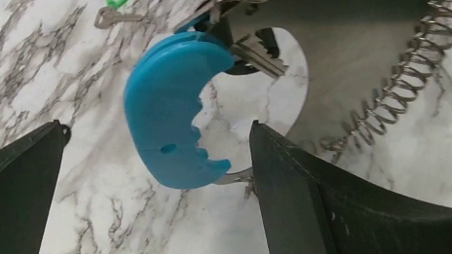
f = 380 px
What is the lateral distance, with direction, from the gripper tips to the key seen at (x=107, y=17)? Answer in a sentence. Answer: Relative to the jaws, the side-to-side position of the key seen at (x=107, y=17) is 2.2 in left.
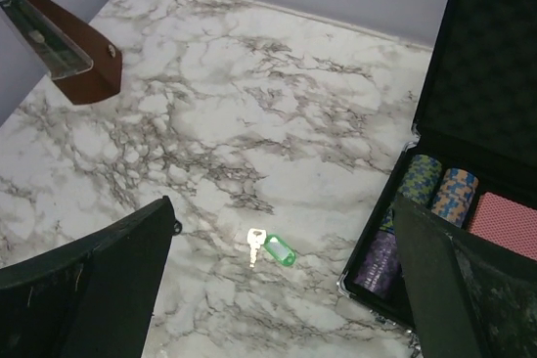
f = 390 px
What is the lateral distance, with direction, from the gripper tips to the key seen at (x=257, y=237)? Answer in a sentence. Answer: Relative to the jaws, the side-to-side position of the key seen at (x=257, y=237) is 1.8 in left.
